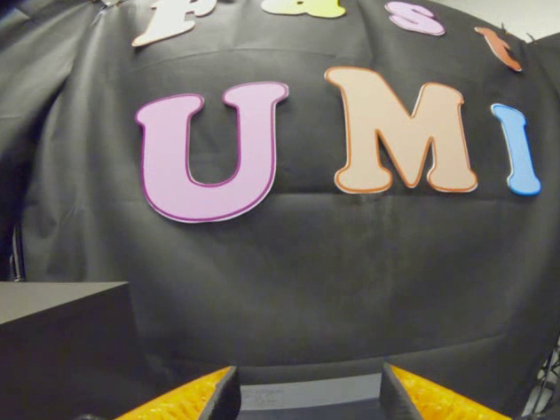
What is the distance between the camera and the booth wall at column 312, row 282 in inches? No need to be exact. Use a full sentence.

The booth wall at column 312, row 282 appears at a camera distance of 20 inches.

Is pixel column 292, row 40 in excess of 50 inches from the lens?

no

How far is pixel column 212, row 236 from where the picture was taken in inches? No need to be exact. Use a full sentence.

The camera is separated from pixel column 212, row 236 by 20 inches.

